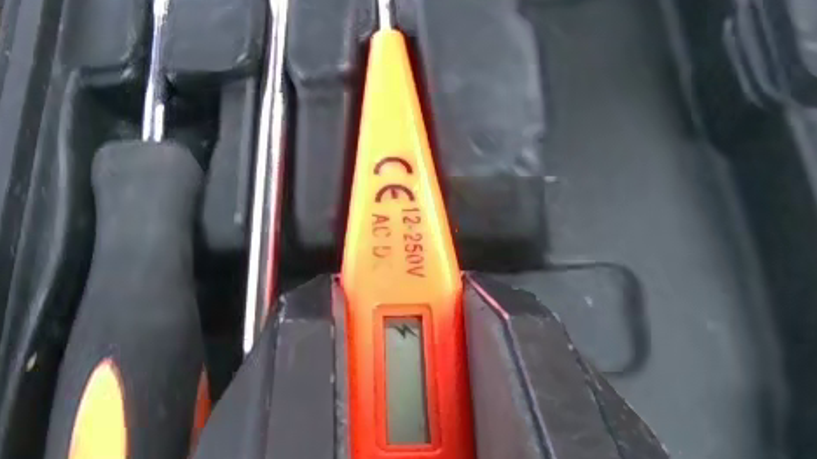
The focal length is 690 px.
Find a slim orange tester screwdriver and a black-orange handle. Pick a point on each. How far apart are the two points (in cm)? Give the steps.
Slim orange tester screwdriver: pixel (388, 241), depth ≈ 9.4 cm
Black-orange handle: pixel (109, 437), depth ≈ 9.5 cm
Gap in the image plane ≈ 4.7 cm
Depth gap = 9.5 - 9.4 = 0.1 cm
Straight-line distance = √(gap in the image plane² + depth gap²) = √(4.7² + 0.1²) = 4.7 cm
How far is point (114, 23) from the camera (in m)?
0.12
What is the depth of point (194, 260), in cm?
11.2
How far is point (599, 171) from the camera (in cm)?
12.3
